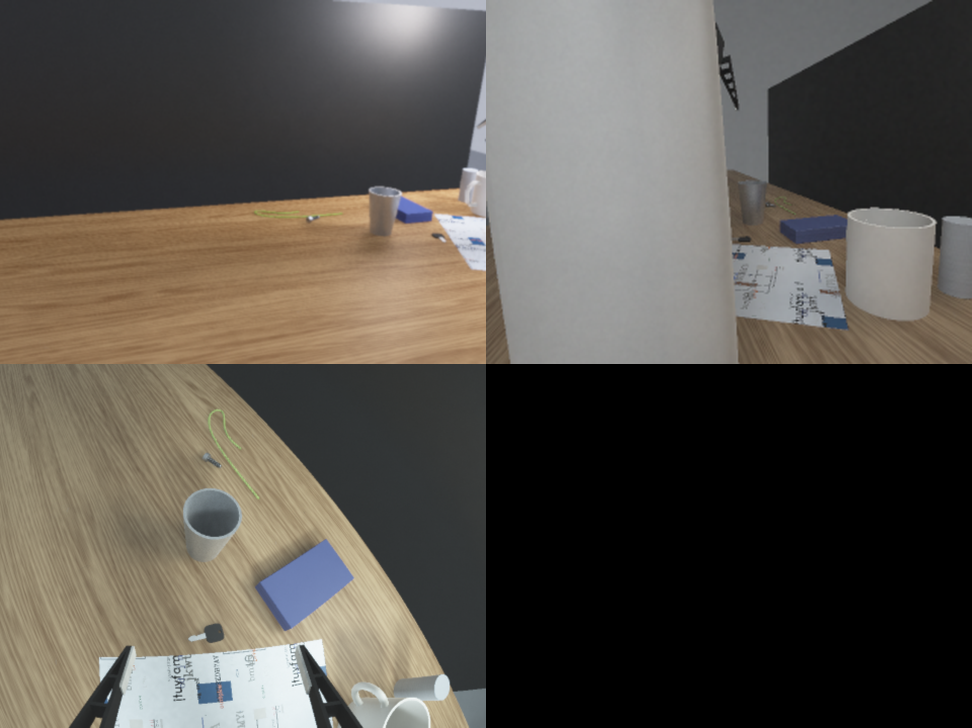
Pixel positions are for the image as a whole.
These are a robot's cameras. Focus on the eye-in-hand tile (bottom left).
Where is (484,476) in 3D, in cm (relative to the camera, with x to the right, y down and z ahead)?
(48.7, -13.8, 44.9)

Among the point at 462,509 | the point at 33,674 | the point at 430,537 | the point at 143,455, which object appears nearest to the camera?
the point at 33,674

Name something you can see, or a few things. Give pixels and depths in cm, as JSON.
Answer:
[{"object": "box", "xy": [304, 584], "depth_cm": 39.6}, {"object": "key", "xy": [209, 634], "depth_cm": 36.0}, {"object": "bolt", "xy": [211, 460], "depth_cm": 46.6}, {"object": "cup", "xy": [211, 521], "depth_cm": 39.4}, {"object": "mug", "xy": [380, 713], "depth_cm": 28.9}, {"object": "cylinder", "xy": [423, 688], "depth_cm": 32.9}]

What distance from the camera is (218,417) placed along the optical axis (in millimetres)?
528

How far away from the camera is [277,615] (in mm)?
382

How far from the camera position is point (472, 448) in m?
0.45

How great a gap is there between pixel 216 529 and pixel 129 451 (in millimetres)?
208

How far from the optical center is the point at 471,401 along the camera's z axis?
403mm

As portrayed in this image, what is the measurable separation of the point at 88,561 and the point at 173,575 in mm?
119

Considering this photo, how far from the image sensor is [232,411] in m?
0.54

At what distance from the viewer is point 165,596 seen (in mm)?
370

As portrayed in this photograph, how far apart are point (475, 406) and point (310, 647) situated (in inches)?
20.95

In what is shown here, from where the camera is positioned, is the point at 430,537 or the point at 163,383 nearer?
the point at 163,383

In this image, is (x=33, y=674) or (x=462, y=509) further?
(x=462, y=509)

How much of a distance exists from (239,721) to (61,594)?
0.28m

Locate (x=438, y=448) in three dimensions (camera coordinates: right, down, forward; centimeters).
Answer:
(41.7, -20.3, 51.6)

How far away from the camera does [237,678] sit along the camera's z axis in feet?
1.14

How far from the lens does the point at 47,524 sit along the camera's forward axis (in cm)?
36.5
